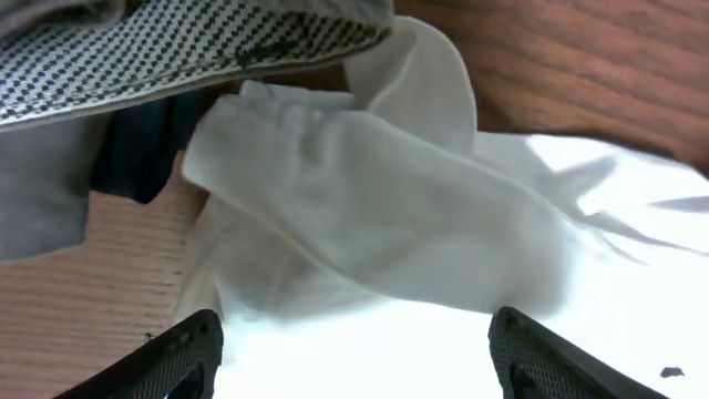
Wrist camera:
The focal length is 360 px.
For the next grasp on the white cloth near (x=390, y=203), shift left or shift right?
The answer is right.
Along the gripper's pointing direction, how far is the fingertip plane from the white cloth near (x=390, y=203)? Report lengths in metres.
0.041m in the pointing direction.
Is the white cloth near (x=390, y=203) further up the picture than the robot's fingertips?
Yes.
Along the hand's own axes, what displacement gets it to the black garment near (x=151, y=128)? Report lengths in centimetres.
The gripper should go 4.7cm to the left, 5.1cm up and 1.1cm forward.
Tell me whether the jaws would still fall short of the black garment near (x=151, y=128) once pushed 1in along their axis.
no
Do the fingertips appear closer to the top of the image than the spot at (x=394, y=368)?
Yes.
